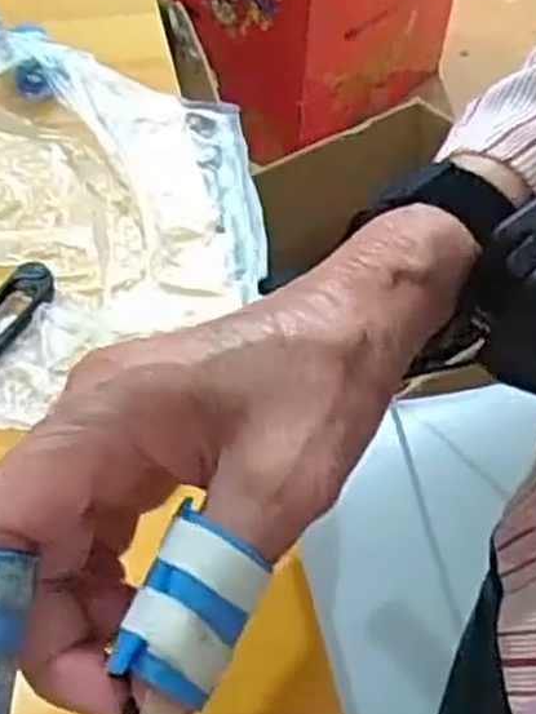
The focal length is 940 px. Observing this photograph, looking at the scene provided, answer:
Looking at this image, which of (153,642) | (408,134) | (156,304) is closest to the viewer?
(153,642)

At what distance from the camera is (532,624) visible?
31.0 centimetres

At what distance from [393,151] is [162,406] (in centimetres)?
74.6

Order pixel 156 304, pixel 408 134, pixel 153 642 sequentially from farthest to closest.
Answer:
pixel 408 134 > pixel 156 304 > pixel 153 642

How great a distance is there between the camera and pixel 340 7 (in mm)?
1102

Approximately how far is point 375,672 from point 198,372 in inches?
10.08

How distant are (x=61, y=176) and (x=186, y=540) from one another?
0.868ft

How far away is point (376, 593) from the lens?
0.44 m

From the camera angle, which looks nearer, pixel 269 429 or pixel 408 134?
pixel 269 429

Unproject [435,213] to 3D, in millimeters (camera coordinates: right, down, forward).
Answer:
(46, -40, 263)

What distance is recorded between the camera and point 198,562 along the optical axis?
0.21 m

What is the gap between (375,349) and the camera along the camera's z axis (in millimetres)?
237

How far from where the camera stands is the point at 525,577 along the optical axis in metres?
0.33

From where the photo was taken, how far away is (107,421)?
204mm

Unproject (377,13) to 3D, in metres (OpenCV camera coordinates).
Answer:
(0.137, -0.431, 1.161)

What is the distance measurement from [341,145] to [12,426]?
24.14 inches

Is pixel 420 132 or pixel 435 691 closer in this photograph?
pixel 435 691

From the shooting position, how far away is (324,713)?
28.9 cm

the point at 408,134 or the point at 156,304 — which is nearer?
the point at 156,304

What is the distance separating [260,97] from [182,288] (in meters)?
0.83

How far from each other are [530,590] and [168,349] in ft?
0.56

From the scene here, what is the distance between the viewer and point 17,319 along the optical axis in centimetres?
36.5

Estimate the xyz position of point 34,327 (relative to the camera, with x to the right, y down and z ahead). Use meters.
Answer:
(-0.092, -0.012, 0.363)
